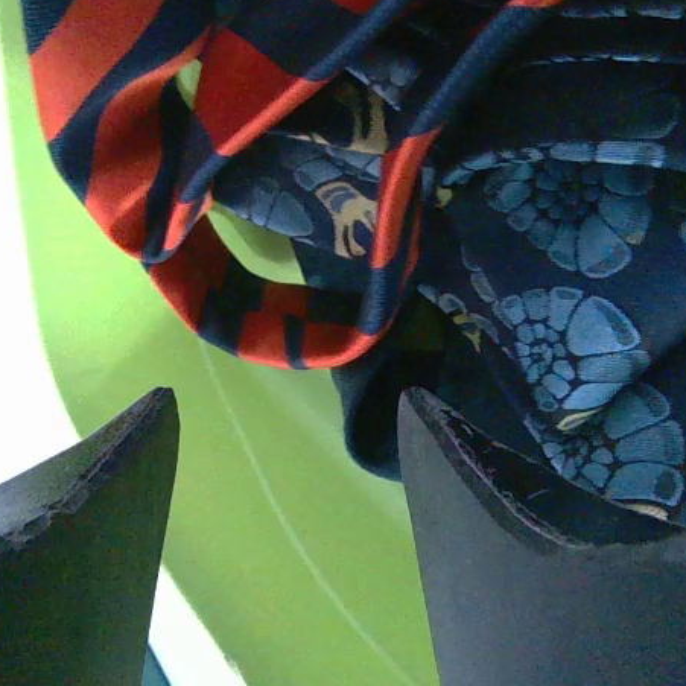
fingertips to the striped fabric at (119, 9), forward component along the gripper's axis only? Round it. Don't use digits. -> ten centimetres
Lateral shift needed to align the end effector with the striped fabric? Round it. Don't use digits. -> five centimetres left
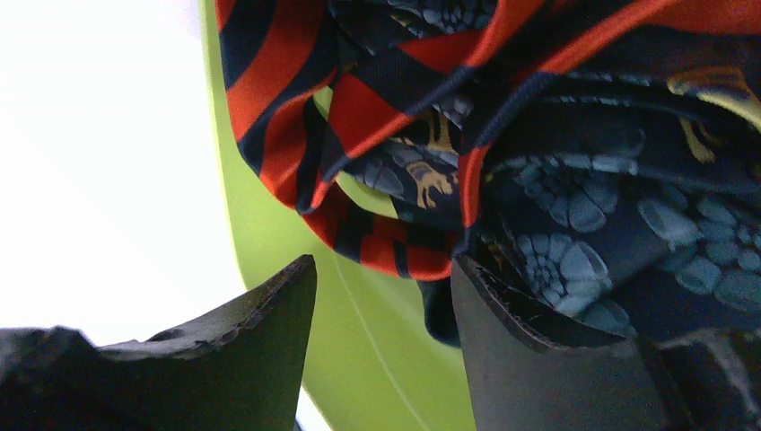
fingertips to the striped fabric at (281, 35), forward component along the gripper's axis only? Round it. Don't use digits. -> nine centimetres
Lateral shift needed to align the end effector with the striped fabric? Round it. Don't use digits. -> four centimetres left
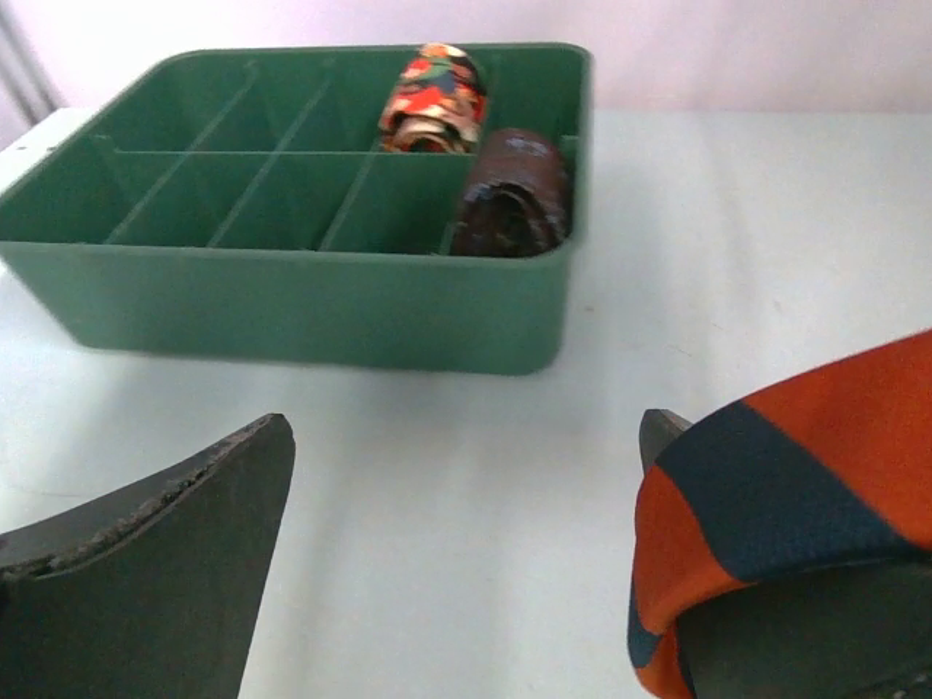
Lateral shift needed to align the end effector with the striped fabric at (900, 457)? Round it. Don't use digits. -> four centimetres right
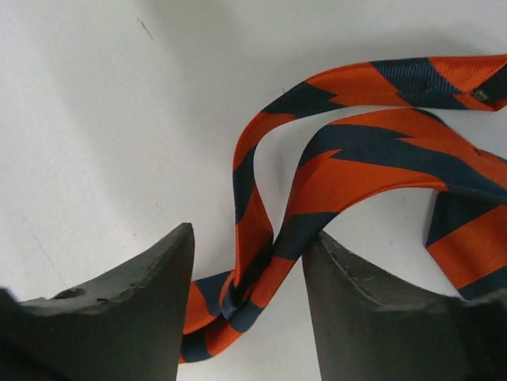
Lateral shift needed to align the end effector with the fabric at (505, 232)? Round it. Don't use digits. -> twelve centimetres right
